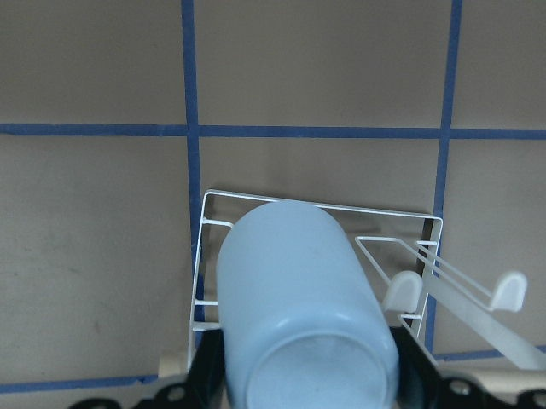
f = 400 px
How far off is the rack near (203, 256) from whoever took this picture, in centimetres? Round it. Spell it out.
thirty-seven centimetres
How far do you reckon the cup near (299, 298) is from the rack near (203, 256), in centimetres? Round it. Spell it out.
twenty-five centimetres
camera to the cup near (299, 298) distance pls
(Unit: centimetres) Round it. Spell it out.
twelve centimetres
